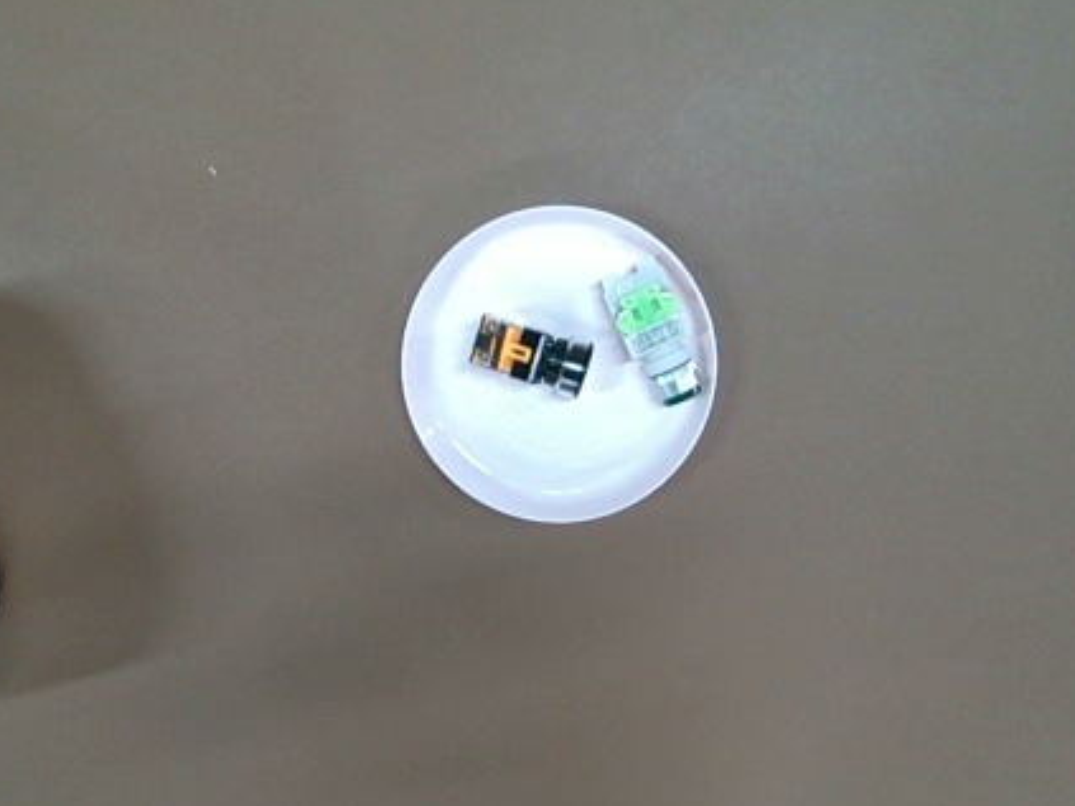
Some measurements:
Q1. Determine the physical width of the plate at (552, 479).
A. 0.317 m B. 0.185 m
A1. B

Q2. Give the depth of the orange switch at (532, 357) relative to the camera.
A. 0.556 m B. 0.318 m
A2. A

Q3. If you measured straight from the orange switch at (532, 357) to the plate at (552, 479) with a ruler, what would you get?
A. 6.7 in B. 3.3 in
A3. B

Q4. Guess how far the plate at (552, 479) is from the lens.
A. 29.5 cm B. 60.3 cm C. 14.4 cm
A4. B

